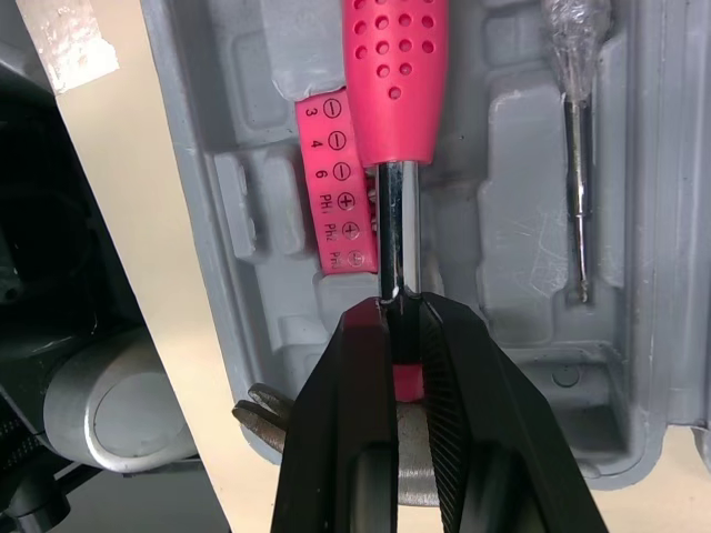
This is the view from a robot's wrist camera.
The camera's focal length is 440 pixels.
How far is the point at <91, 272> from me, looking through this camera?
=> 27 centimetres
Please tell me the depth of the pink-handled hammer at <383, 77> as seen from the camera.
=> 9 centimetres
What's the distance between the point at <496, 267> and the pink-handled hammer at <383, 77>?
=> 5 centimetres
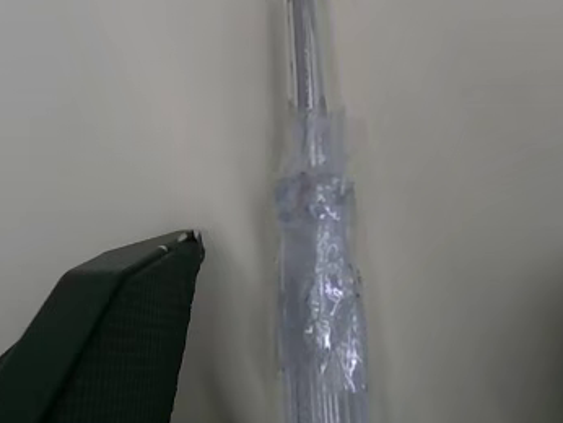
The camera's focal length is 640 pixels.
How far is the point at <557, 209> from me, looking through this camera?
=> 10 centimetres
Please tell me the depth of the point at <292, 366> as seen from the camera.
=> 10 centimetres
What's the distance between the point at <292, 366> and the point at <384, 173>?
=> 4 centimetres
